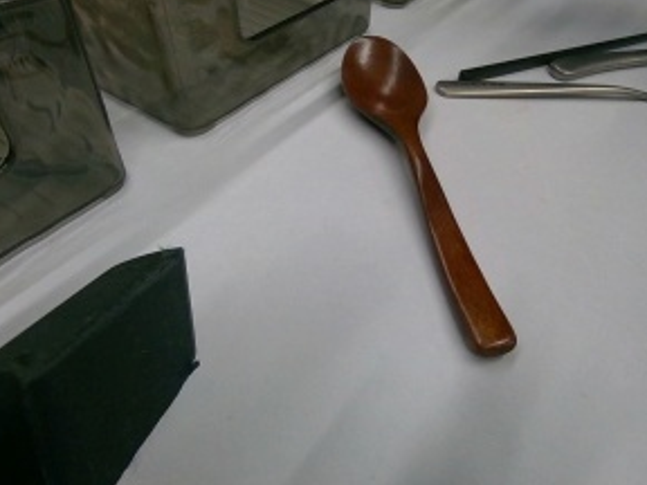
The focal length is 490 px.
Question: Let me know the depth of the surface at (x=412, y=472). Measure in centimetres. Answer in a sentence.
Answer: That's 13.4 centimetres.

Question: Looking from the camera, how much further away is the surface at (x=279, y=174) than the surface at (x=223, y=452)? Measure in centimetres. Tell me briefly.
Answer: Looks like 7.5 centimetres.

Question: Identify the one closer to the camera: the surface at (x=138, y=200) or the surface at (x=201, y=398). Tell me briefly.
Answer: Going with the surface at (x=201, y=398).

Question: distance between the surface at (x=279, y=174) and the surface at (x=138, y=200)? Measure in centimetres. Tell me briefly.
Answer: Looks like 5.7 centimetres.

Question: The surface at (x=344, y=241): less than 40 centimetres from camera? (yes/no)
Answer: Yes.

